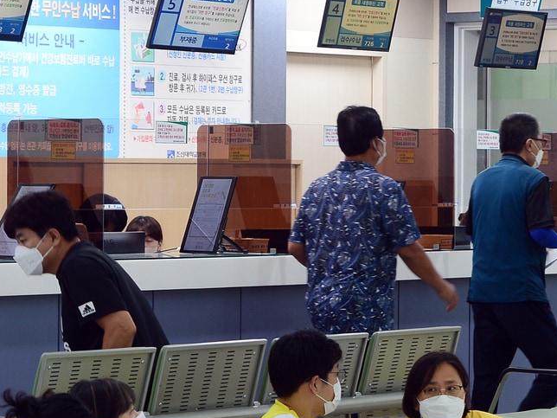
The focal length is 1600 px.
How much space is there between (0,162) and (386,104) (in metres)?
5.35

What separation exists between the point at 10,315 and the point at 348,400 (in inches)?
61.3

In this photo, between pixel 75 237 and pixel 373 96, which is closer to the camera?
pixel 75 237

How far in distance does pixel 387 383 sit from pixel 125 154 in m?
5.43

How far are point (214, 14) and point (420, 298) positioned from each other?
1.81 metres

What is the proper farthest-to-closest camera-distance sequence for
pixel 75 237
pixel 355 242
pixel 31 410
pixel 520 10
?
pixel 520 10, pixel 355 242, pixel 75 237, pixel 31 410

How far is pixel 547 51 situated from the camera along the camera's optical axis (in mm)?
13257

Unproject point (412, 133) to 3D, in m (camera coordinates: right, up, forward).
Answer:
(0.69, 0.38, 8.15)

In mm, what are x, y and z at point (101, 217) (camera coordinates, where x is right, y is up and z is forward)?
(-777, -38, 7055)

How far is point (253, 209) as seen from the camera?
7.38 m

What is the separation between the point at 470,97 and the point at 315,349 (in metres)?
9.52

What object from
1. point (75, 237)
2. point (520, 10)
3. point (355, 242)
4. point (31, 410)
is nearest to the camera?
point (31, 410)

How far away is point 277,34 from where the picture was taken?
11.7m

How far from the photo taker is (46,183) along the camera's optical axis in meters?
7.00

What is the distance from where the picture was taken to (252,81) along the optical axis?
38.2ft

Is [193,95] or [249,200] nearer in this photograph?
[249,200]

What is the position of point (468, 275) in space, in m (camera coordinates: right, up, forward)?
(0.95, -0.33, 7.96)

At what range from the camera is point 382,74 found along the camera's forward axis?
42.5 feet

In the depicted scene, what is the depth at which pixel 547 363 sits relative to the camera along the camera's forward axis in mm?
6773

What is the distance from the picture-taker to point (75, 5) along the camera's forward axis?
10.7 meters

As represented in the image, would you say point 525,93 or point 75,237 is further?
point 525,93

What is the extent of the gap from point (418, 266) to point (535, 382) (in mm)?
842

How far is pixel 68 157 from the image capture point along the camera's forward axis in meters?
7.06
